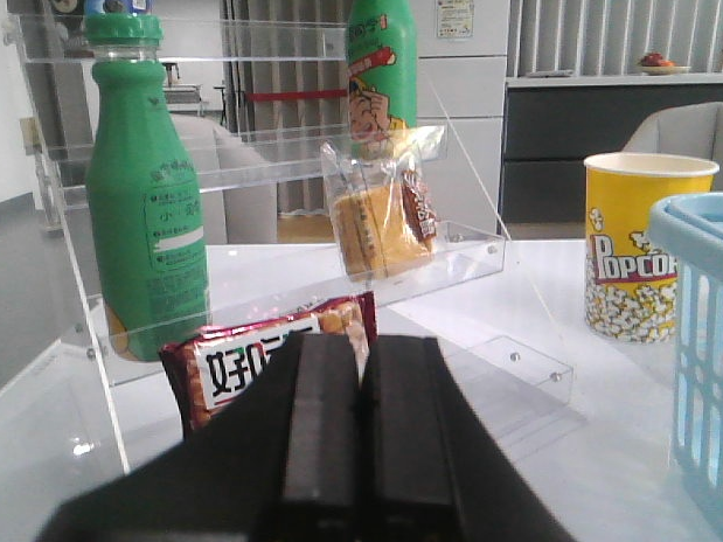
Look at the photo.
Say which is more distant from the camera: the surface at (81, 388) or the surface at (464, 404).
surface at (81, 388)
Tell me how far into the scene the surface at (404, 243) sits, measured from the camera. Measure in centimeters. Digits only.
47.1
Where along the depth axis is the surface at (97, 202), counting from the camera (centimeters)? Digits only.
33.6
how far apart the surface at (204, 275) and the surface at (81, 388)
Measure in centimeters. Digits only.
24.1
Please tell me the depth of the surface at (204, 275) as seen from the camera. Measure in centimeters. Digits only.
37.6
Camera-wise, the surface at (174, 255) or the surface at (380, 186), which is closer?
surface at (174, 255)
